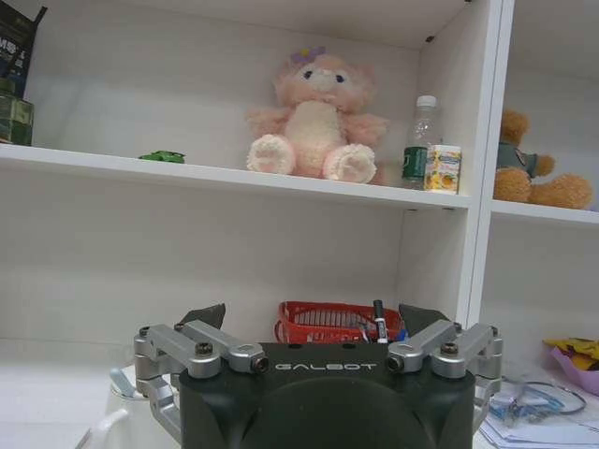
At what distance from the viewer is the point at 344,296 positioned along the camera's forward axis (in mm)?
775

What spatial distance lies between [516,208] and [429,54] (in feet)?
1.212

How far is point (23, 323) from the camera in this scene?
70.3 centimetres

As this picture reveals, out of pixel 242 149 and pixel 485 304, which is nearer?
pixel 242 149

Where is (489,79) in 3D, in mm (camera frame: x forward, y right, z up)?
(546, 292, 222)

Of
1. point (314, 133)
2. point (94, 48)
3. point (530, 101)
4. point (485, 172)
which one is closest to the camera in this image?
point (485, 172)

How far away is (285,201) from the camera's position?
2.466ft

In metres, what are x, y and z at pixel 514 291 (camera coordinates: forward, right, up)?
(0.828, 0.498, -0.146)

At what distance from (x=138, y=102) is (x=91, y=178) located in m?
0.172

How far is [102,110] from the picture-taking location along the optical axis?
70.7 centimetres

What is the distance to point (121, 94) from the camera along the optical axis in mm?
709

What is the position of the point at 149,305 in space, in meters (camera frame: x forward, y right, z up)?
(0.729, -0.290, -0.156)

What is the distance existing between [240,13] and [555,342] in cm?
96.2

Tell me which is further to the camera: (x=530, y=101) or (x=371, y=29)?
(x=530, y=101)

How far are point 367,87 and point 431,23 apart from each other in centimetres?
16.5

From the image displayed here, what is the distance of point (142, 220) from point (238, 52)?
38.4 cm

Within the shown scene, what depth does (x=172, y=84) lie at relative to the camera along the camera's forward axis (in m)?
0.719

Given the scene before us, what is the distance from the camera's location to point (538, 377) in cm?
77.7

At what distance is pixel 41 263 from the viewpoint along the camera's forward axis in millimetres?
704

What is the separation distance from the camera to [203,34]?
72.0 cm

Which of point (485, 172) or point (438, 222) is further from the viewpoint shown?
point (438, 222)

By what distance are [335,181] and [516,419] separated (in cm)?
44.4

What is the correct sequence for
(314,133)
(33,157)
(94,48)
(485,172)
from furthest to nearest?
(94,48) > (314,133) > (485,172) > (33,157)
